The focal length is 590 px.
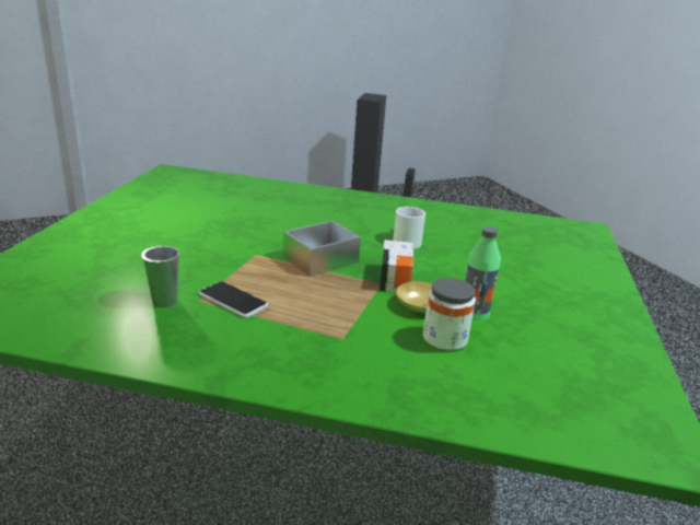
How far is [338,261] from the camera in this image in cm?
138.1

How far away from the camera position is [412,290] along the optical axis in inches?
50.67

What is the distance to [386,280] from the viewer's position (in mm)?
1292

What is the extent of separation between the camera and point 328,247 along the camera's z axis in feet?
4.411

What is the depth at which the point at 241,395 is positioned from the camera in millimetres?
965

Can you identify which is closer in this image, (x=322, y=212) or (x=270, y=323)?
(x=270, y=323)

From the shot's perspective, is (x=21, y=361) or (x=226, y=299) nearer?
(x=21, y=361)

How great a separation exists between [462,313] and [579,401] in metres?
0.245

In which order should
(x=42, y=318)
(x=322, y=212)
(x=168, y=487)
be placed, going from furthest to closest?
(x=168, y=487)
(x=322, y=212)
(x=42, y=318)

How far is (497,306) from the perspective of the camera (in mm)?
1278

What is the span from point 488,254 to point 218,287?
56.3 centimetres

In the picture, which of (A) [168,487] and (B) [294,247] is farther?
(A) [168,487]

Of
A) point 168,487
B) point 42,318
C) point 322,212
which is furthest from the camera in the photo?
point 168,487

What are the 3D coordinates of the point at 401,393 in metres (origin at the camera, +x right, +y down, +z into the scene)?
(0.087, 0.219, 0.996)

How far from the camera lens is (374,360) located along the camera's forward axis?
42.30 inches

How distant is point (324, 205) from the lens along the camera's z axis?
5.752 ft

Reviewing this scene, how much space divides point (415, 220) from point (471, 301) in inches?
17.13

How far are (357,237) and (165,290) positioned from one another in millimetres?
453

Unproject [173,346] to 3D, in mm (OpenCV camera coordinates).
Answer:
(-320, 151, 1074)

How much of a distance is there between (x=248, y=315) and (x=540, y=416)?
570 millimetres

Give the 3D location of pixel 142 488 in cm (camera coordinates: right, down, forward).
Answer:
(-65.6, 71.4, 187.7)

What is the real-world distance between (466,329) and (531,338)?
0.159 metres

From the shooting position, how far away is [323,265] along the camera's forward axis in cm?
135.6
